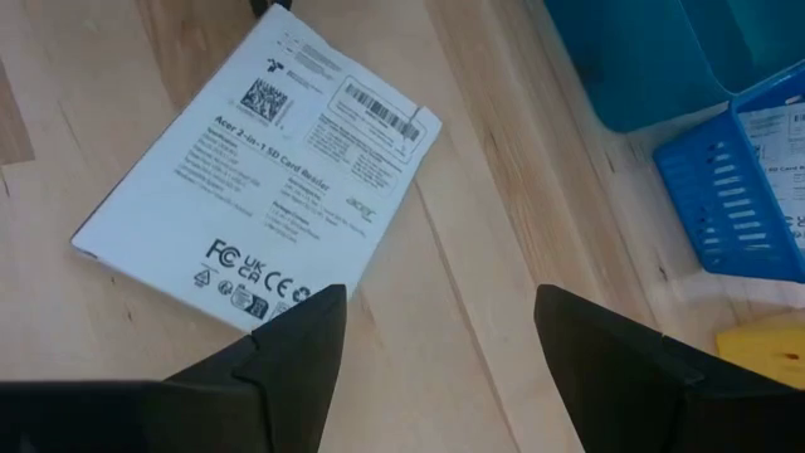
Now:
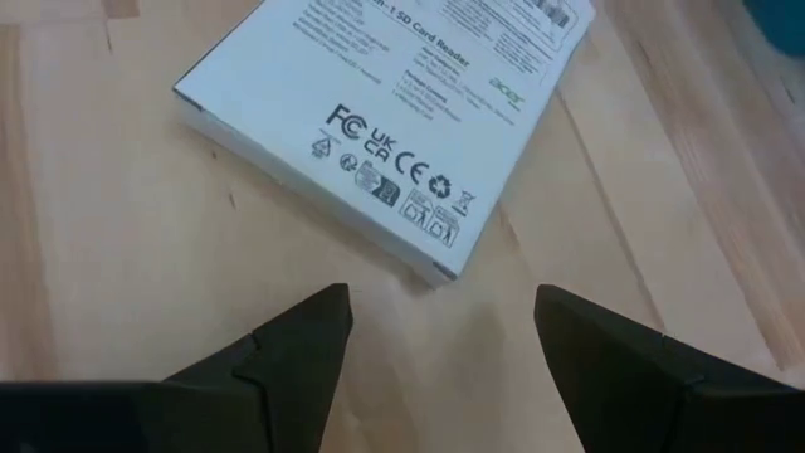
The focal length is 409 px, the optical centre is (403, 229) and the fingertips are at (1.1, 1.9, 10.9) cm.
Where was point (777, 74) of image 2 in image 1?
[603, 151]
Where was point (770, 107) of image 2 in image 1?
[596, 183]
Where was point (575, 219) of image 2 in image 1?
[422, 299]
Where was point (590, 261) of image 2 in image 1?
[432, 329]
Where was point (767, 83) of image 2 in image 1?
[595, 162]
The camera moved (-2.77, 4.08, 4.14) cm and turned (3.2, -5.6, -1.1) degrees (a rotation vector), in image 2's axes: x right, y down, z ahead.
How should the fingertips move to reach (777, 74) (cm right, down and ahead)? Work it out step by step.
Same point in image 1: (603, 151)
Lens distortion: small
With the camera's turn undone = (603, 151) rotated by (-3.2, 5.6, 1.1) degrees = (654, 175)
Parallax in x = 654 - 777 = -123 px
Pixels from centre = 654 - 403 = 251 px
Depth = (focal length * move right - pixels from centre * move ahead) / parallax = (409 * (-2.77) - 251 * 4.14) / (-123) = (-1132.93 - 1039.14) / (-123) = -2172.07 / (-123) = 17.7 cm
Right of the camera ~ 16.4 cm
Down from the camera ~ -6.7 cm
Offset = (right, down, depth) - fingertips = (16.4, -6.7, 17.7) - (1.1, 1.9, 10.9) = (15.3, -8.6, 6.8) cm
Between the fingers? no
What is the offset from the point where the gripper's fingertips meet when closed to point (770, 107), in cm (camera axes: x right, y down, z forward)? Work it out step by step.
Same point in image 1: (596, 183)
Lens distortion: small
With the camera's turn undone = (596, 183) rotated by (-3.2, 5.6, 1.1) degrees = (647, 208)
Parallax in x = 647 - 770 = -123 px
Pixels from centre = 647 - 403 = 244 px
Depth = (focal length * move right - pixels from centre * move ahead) / parallax = (409 * (-2.77) - 244 * 4.14) / (-123) = (-1132.93 - 1010.16) / (-123) = -2143.09 / (-123) = 17.4 cm
Right of the camera ~ 15.8 cm
Down from the camera ~ -5.3 cm
Offset = (right, down, depth) - fingertips = (15.8, -5.3, 17.4) - (1.1, 1.9, 10.9) = (14.7, -7.2, 6.5) cm
Between the fingers? no
